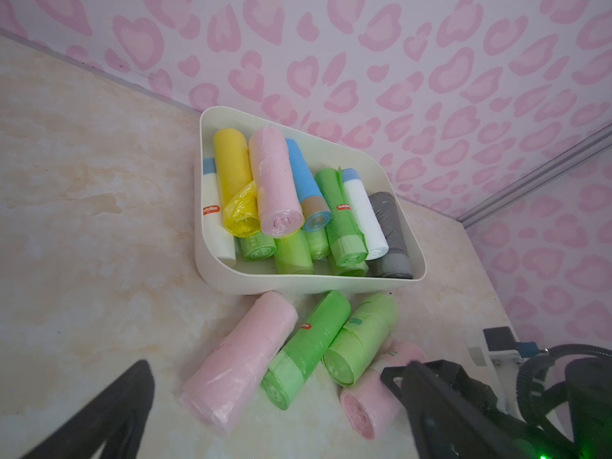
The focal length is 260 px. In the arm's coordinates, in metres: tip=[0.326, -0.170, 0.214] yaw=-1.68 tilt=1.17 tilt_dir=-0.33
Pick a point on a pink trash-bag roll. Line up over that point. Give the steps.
Pink trash-bag roll: at (217, 393)
Spot straight below the gripper: (178, 411)
Error right in the picture ≈ 0.023 m
Error up in the picture ≈ 0.012 m
Picture right, in the arm's axes = (cos(yaw), sin(yaw)) = (cos(-1.68), sin(-1.68)) = (-0.109, -0.994)
Picture up, in the arm's axes = (-sin(yaw), cos(yaw)) = (0.994, -0.109)
Move = error right × picture right + error up × picture up = 0.023 × (-0.109, -0.994) + 0.012 × (0.994, -0.109) = (0.009, -0.024) m
Goal = tip + move = (0.326, -0.170) + (0.009, -0.024) = (0.335, -0.194) m
Length of the move = √(0.009² + (-0.024)²) = 0.026 m
Lined up already (within 0.02 m)? 0.026 ≥ 0.02, so no
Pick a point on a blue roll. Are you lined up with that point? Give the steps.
Blue roll: at (314, 206)
Spot straight below the gripper: (178, 411)
Error right in the picture ≈ 0.113 m
Error up in the picture ≈ 0.216 m
Picture right, in the arm's axes = (cos(yaw), sin(yaw)) = (cos(-1.68), sin(-1.68)) = (-0.109, -0.994)
Picture up, in the arm's axes = (-sin(yaw), cos(yaw)) = (0.994, -0.109)
Move = error right × picture right + error up × picture up = 0.113 × (-0.109, -0.994) + 0.216 × (0.994, -0.109) = (0.202, -0.136) m
Goal = tip + move = (0.326, -0.170) + (0.202, -0.136) = (0.528, -0.306) m
Length of the move = √(0.202² + (-0.136)²) = 0.244 m
Lined up (within 0.02 m)? 0.244 ≥ 0.02, so no
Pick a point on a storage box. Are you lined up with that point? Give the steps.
Storage box: at (251, 278)
Spot straight below the gripper: (178, 411)
Error right in the picture ≈ 0.035 m
Error up in the picture ≈ 0.104 m
Picture right, in the arm's axes = (cos(yaw), sin(yaw)) = (cos(-1.68), sin(-1.68)) = (-0.109, -0.994)
Picture up, in the arm's axes = (-sin(yaw), cos(yaw)) = (0.994, -0.109)
Move = error right × picture right + error up × picture up = 0.035 × (-0.109, -0.994) + 0.104 × (0.994, -0.109) = (0.100, -0.046) m
Goal = tip + move = (0.326, -0.170) + (0.100, -0.046) = (0.426, -0.216) m
Length of the move = √(0.100² + (-0.046)²) = 0.110 m
Lined up (within 0.02 m)? 0.110 ≥ 0.02, so no
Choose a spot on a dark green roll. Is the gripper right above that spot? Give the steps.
Dark green roll: at (345, 236)
Spot straight below the gripper: (178, 411)
Error right in the picture ≈ 0.164 m
Error up in the picture ≈ 0.188 m
Picture right, in the arm's axes = (cos(yaw), sin(yaw)) = (cos(-1.68), sin(-1.68)) = (-0.109, -0.994)
Picture up, in the arm's axes = (-sin(yaw), cos(yaw)) = (0.994, -0.109)
Move = error right × picture right + error up × picture up = 0.164 × (-0.109, -0.994) + 0.188 × (0.994, -0.109) = (0.169, -0.184) m
Goal = tip + move = (0.326, -0.170) + (0.169, -0.184) = (0.495, -0.354) m
Length of the move = √(0.169² + (-0.184)²) = 0.250 m
Lined up (within 0.02 m)? 0.250 ≥ 0.02, so no
